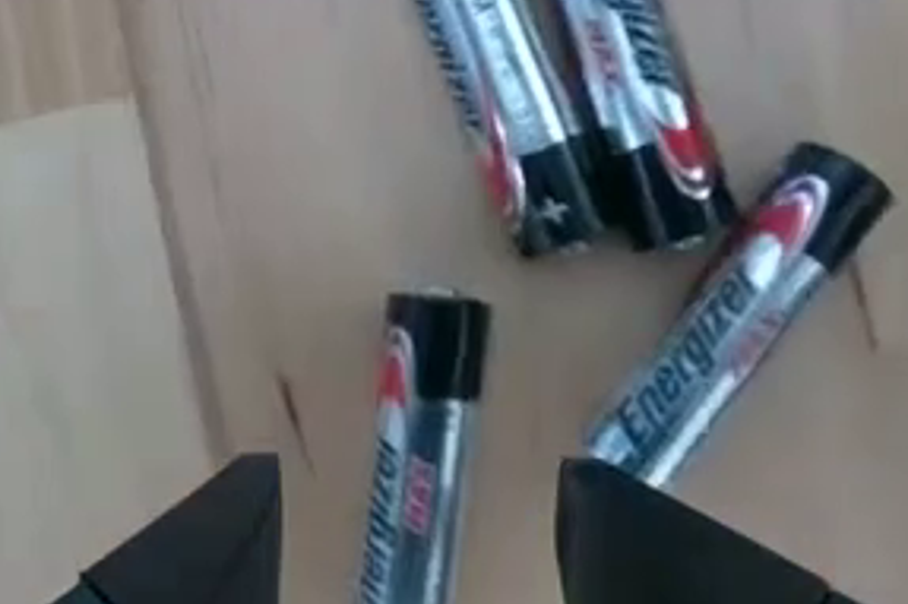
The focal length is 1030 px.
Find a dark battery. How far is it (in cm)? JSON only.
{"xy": [662, 191], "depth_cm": 12.8}
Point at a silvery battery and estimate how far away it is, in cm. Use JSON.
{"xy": [514, 112], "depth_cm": 13.0}
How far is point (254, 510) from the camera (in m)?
0.088
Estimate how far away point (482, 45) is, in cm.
13.1
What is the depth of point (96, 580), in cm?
7.5
